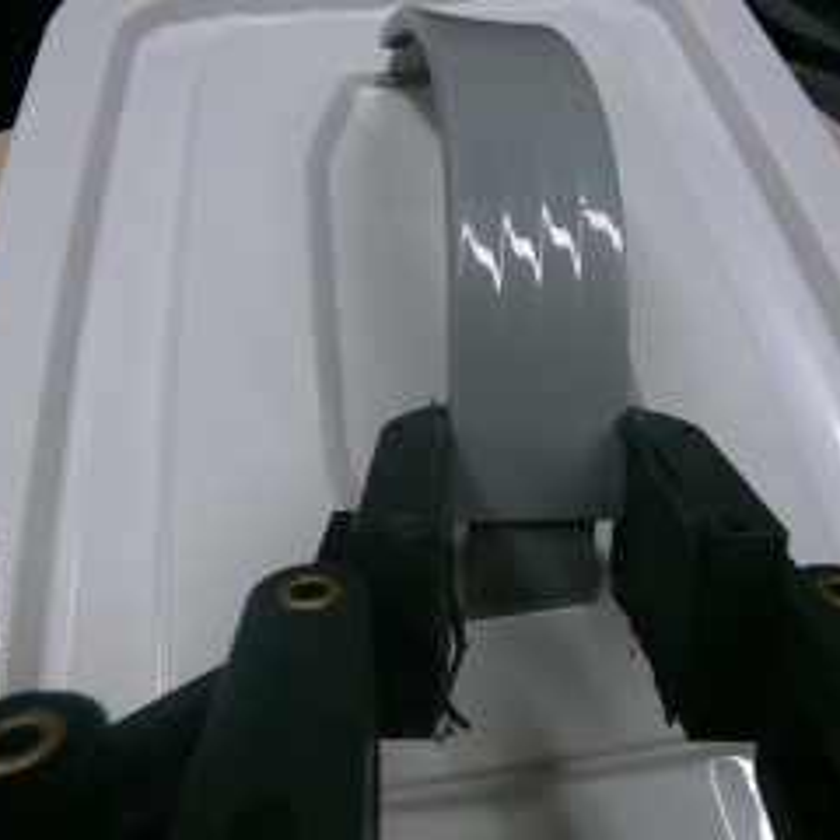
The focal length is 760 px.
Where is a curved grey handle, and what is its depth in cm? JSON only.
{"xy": [537, 236], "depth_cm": 9.9}
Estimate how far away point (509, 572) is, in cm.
10.0
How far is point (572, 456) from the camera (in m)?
0.097
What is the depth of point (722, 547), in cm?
7.1
